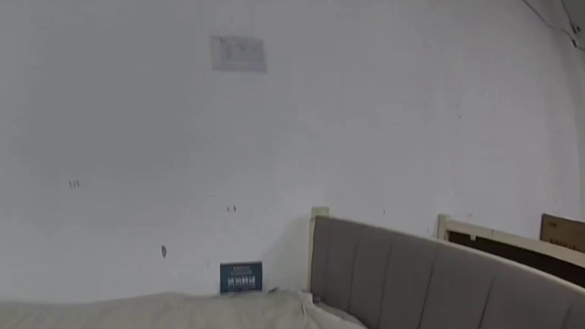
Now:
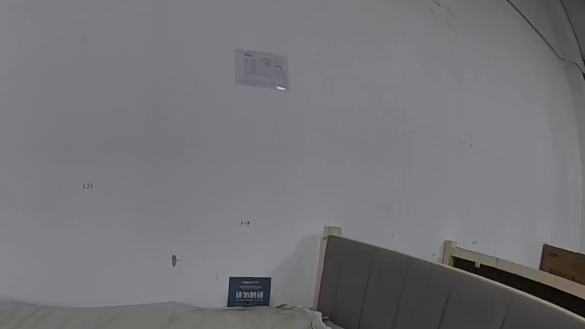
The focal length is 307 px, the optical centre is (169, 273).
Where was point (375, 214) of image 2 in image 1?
[364, 192]
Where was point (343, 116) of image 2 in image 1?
[325, 95]
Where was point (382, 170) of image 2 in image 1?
[368, 148]
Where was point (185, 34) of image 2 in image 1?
[160, 28]
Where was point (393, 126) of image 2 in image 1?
[377, 102]
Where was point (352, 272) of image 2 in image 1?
[339, 251]
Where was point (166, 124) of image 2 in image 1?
[146, 117]
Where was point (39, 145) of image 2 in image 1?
[25, 148]
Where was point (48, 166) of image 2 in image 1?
[35, 169]
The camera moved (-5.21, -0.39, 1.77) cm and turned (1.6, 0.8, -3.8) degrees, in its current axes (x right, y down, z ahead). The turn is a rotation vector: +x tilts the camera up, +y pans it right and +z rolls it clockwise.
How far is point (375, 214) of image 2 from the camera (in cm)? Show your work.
Same point in image 1: (364, 192)
Lens distortion: too large to triangulate
Estimated depth: about 115.6 cm
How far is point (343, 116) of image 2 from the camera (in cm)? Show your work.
Same point in image 1: (325, 95)
Lens distortion: too large to triangulate
Estimated depth: about 105.8 cm
